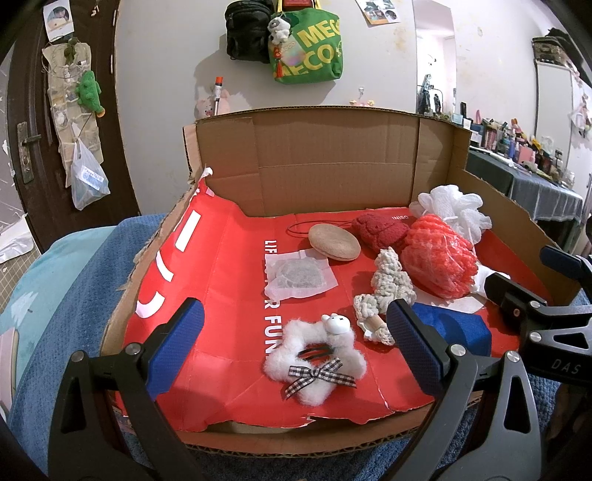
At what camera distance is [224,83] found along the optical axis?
0.920m

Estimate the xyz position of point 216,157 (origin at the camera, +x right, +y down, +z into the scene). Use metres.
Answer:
(-0.091, -0.093, 0.248)

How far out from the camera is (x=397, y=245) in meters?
0.201

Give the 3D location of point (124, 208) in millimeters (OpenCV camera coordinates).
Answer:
(-1042, -171, 1122)

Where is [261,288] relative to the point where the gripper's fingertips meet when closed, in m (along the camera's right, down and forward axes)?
(-0.027, 0.010, 0.061)

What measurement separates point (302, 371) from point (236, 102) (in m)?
1.183

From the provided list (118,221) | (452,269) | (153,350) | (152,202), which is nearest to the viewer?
(153,350)

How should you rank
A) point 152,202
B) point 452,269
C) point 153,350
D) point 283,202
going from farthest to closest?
1. point 152,202
2. point 283,202
3. point 452,269
4. point 153,350

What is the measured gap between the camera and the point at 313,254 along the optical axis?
212mm

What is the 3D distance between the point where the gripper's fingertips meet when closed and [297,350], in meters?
0.036

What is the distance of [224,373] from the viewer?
12.2cm

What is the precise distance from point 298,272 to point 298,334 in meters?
0.064

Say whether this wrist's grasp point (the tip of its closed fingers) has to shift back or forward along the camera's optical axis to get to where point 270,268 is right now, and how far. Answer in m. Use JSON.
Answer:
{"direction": "forward", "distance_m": 0.074}

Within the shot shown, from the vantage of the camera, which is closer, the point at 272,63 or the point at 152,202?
the point at 272,63

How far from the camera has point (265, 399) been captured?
110mm

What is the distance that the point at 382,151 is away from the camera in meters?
0.261

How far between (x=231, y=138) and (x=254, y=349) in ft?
0.712

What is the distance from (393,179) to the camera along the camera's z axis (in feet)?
0.925

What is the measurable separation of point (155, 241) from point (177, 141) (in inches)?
47.43

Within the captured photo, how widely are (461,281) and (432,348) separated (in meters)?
0.120

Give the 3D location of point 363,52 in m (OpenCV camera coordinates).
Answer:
(0.348, -0.923, 0.831)

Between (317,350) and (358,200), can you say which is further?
(358,200)

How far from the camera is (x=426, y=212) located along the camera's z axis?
22.1cm

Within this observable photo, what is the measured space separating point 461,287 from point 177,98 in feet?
4.408

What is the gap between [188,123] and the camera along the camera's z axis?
1024mm

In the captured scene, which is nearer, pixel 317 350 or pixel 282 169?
pixel 317 350

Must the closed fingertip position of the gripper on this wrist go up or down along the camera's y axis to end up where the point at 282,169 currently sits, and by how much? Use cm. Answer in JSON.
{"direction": "up", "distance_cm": 11.5}
